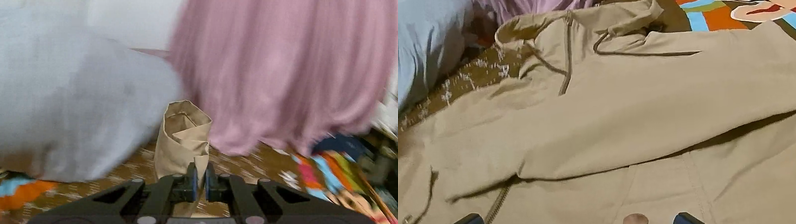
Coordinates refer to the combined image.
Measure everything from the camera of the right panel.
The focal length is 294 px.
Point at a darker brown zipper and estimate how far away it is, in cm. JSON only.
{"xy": [565, 71], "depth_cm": 42.8}
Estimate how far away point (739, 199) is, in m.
0.148
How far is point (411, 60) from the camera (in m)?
0.735
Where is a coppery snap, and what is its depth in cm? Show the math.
Position in the image: (635, 221)
Edges: (622, 222), (648, 222)
Apparent span = 648 − 622 = 26 px
Physical span ≈ 1.6 cm
Distance from the camera = focal length × physical span / apparent span = 294 × 1.6 / 26 = 18.1 cm
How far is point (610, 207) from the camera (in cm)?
18.9
